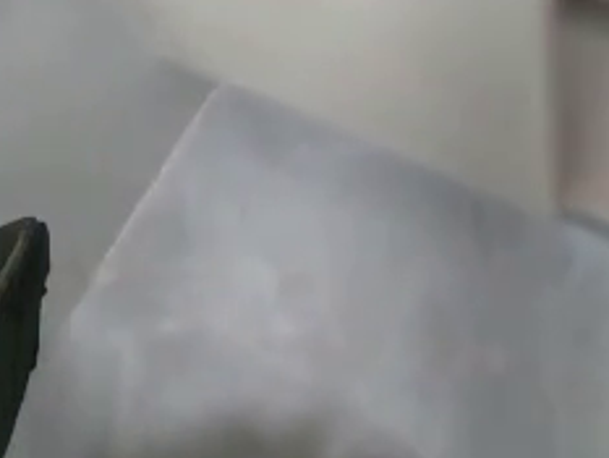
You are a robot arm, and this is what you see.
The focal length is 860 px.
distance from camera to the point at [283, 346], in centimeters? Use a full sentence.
From the viewpoint of this photo, the point at [283, 346] is 81.8cm away.
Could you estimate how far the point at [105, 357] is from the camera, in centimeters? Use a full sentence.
The z-distance from the camera to the point at [105, 357] is 87.3cm.
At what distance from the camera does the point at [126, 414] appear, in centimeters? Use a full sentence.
The depth of the point at [126, 414] is 84.6cm.
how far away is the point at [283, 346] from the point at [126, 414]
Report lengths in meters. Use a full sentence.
The point at [126, 414] and the point at [283, 346] sit about 0.175m from each other.
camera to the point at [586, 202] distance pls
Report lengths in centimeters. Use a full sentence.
The point at [586, 202] lies at roughly 67.1cm from the camera.
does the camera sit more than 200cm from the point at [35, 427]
nope
